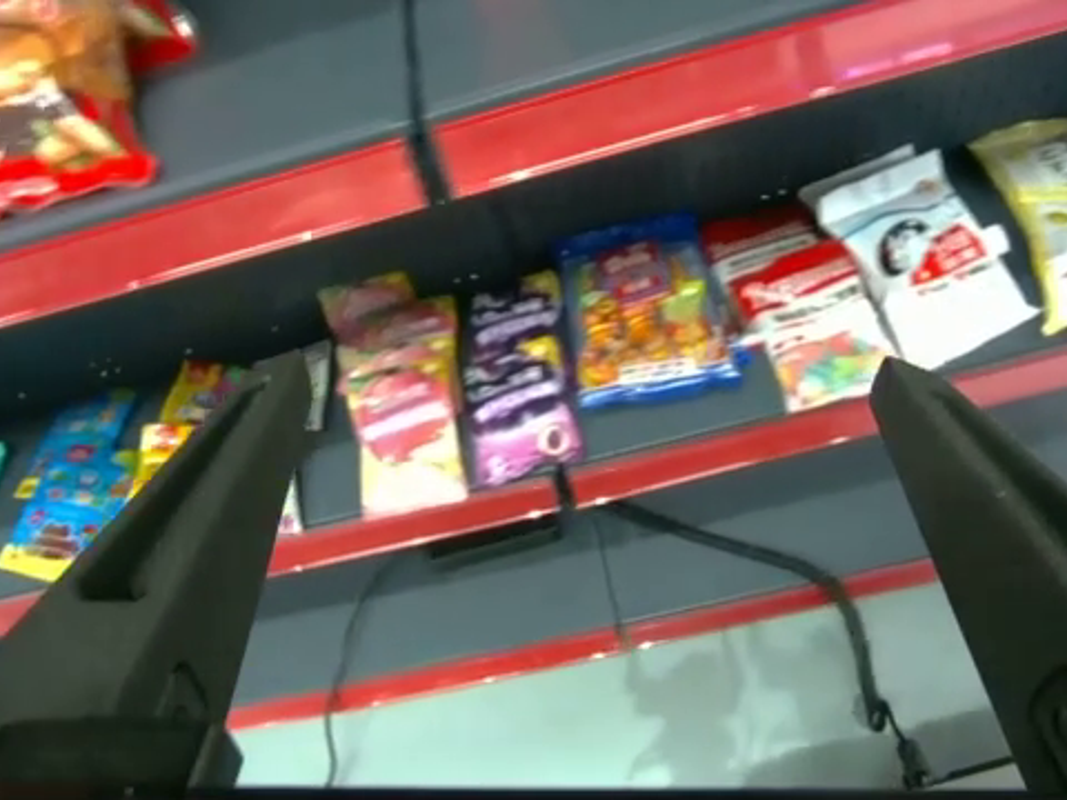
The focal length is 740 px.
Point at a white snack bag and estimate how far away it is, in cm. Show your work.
Location: (950, 301)
Opposite edges: (875, 174), (979, 342)
Size in pixels = √((979 - 875)² + (342 - 174)²) = 198 px
True size ≈ 20.9 cm
Distance from the camera = focal length · true size / size in pixels = 740 · 20.9 / 198 = 78.1 cm
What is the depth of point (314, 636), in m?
1.124
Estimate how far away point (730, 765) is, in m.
1.007
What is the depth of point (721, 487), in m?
1.118
